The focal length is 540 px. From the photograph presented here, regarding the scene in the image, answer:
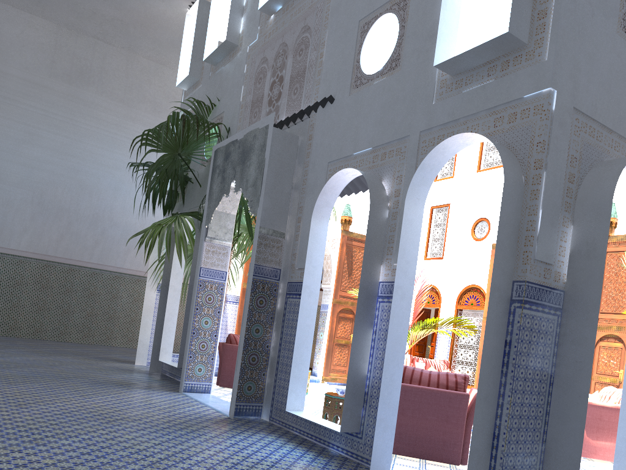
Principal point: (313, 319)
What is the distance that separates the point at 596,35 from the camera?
261 cm

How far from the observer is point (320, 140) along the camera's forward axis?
13.4ft

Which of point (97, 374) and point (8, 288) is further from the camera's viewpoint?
point (8, 288)

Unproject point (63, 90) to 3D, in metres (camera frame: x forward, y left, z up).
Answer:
(8.92, 4.16, 3.82)

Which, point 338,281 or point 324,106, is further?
point 338,281

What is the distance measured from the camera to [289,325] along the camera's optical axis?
4.13 meters

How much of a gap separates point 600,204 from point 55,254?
864 centimetres

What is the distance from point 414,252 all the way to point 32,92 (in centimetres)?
832

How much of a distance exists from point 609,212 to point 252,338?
264 centimetres

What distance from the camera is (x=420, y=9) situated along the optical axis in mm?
3276

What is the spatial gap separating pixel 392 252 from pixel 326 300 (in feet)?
18.4

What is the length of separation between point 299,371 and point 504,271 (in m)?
1.75

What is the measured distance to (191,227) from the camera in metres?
6.21

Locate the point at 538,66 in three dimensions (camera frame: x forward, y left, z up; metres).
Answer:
(2.51, -1.06, 1.19)

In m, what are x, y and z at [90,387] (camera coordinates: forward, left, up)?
(4.69, 1.94, -0.59)

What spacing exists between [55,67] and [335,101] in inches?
278

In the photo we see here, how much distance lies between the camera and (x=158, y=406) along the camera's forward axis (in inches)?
166

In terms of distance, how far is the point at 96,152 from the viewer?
9247 millimetres

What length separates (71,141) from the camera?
9030 mm

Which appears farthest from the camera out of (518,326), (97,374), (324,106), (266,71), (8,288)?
(8,288)

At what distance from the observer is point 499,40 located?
2.58 m

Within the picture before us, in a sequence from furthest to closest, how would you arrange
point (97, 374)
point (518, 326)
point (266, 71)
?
point (97, 374) > point (266, 71) > point (518, 326)

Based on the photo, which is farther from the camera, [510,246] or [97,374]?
[97,374]
